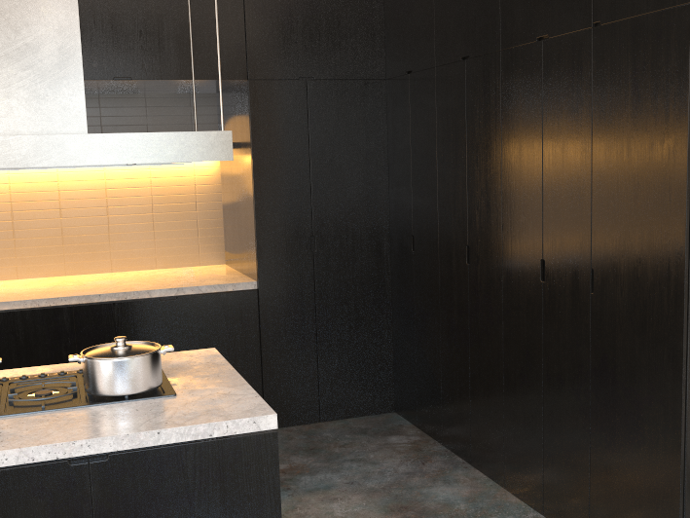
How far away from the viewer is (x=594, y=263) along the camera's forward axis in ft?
11.5

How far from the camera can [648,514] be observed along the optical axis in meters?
3.27

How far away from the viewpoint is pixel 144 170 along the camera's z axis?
6038 mm

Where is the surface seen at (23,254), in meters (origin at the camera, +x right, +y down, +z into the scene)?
(-2.16, -0.03, 5.84)

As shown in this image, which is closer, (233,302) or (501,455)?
(501,455)

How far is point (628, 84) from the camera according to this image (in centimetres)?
323

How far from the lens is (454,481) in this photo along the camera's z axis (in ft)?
14.7

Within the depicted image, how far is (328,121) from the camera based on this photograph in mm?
5381

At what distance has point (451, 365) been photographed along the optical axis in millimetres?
4860

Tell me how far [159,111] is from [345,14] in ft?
5.06

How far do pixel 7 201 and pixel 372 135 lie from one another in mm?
2464

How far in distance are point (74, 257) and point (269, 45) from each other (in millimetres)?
2028

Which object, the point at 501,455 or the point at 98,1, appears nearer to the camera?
the point at 501,455

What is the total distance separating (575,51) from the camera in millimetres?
3532

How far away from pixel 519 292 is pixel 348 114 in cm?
188

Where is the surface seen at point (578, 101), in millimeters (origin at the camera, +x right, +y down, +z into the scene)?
(955, -642, 3534)

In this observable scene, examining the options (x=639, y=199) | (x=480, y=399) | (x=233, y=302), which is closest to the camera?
(x=639, y=199)

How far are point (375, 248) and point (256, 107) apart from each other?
117 cm

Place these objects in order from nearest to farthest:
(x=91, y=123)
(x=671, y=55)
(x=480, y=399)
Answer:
(x=671, y=55) < (x=480, y=399) < (x=91, y=123)

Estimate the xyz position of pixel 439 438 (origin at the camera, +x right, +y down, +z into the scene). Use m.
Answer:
(0.56, 1.06, 5.08)

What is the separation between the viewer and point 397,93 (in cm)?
532

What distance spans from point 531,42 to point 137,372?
227cm

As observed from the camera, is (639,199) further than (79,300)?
No
